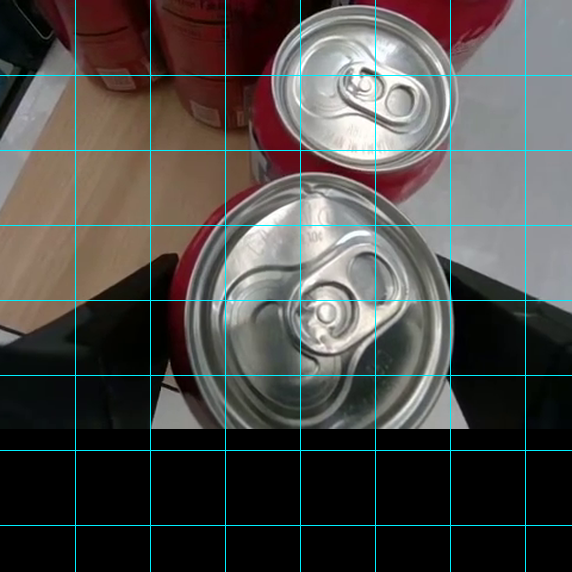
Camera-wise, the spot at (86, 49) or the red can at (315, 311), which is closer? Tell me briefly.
That would be the red can at (315, 311).
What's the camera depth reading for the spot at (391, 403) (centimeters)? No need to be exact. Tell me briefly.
The camera is 7 centimetres from the spot at (391, 403).
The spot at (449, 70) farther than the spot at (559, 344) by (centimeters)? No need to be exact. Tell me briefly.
Around 5 centimetres, I think.
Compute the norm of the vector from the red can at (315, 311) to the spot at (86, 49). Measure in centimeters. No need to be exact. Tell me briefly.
About 19 centimetres, straight-line.
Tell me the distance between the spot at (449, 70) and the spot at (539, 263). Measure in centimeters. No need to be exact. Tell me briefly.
They're about 22 centimetres apart.
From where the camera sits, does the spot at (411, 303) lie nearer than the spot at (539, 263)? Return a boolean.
True
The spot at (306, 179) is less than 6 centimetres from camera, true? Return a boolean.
False
